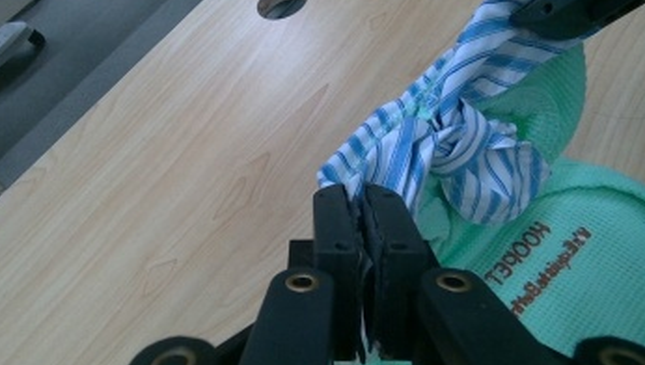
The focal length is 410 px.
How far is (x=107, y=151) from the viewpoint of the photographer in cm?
33.5

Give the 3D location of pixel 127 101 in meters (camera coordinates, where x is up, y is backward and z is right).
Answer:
(0.073, -0.359, -0.175)

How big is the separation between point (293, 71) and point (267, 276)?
0.168 meters

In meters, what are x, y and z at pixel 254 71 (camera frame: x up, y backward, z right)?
(0.093, -0.340, -0.057)

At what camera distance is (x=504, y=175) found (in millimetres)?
130

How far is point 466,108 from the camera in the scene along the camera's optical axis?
0.374 ft

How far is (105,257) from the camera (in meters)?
0.284

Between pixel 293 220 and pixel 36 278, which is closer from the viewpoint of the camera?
pixel 293 220

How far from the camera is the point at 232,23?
1.240 ft

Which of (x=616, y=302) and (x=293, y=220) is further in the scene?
(x=293, y=220)

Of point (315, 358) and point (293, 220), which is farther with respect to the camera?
point (293, 220)

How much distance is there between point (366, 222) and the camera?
9.3 centimetres

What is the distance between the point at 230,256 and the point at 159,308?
5.6 cm

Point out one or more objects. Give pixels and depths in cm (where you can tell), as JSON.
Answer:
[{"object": "knot", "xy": [461, 135], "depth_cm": 11.2}, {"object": "striped tie", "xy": [392, 148]}, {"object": "green bag", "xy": [604, 270], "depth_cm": 20.9}]

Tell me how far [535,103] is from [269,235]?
0.567ft

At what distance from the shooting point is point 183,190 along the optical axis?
0.974 feet

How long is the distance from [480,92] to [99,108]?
1.137 ft

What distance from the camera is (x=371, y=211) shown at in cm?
8.9
